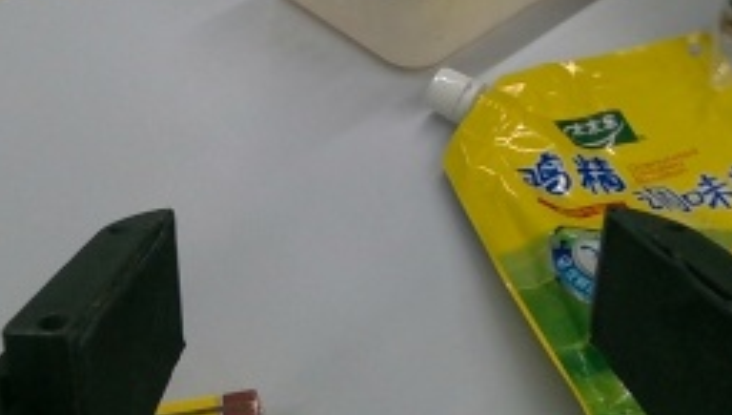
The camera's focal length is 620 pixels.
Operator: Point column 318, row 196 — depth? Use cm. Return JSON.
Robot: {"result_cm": 26}
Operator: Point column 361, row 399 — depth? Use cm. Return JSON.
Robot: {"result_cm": 20}
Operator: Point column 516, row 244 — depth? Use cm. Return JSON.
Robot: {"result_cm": 22}
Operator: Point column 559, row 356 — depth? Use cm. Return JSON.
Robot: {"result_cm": 19}
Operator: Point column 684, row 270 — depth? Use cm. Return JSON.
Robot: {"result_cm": 8}
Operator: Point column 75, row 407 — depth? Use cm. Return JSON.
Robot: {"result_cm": 6}
